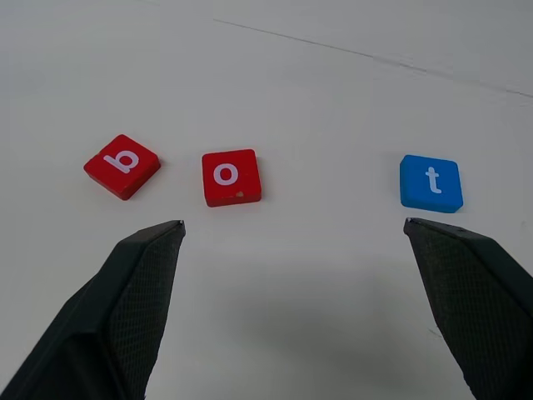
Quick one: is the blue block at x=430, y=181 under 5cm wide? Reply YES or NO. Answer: YES
